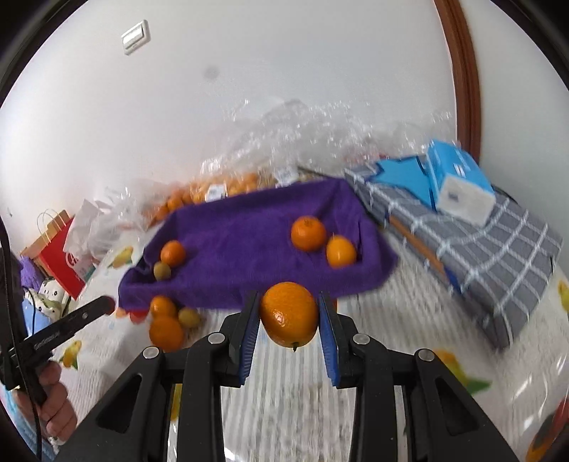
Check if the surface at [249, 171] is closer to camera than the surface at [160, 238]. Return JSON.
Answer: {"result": false}
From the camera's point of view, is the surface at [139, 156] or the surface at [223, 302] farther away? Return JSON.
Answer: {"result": "surface at [139, 156]"}
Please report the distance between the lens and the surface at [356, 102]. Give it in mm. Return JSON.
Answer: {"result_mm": 408}
